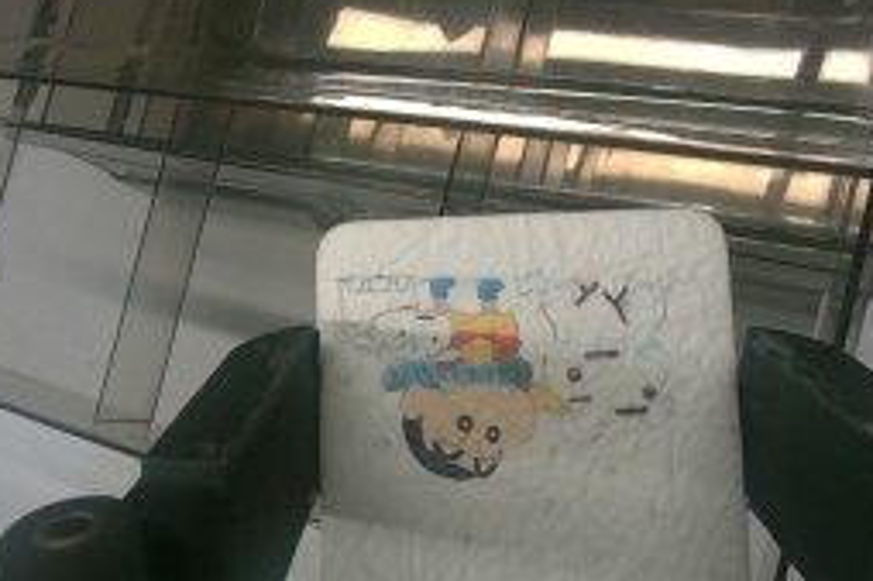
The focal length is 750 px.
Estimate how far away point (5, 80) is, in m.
0.185
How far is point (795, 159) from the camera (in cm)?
10.6
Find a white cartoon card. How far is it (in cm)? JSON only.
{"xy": [537, 517], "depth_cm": 8.5}
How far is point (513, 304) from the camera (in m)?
0.086
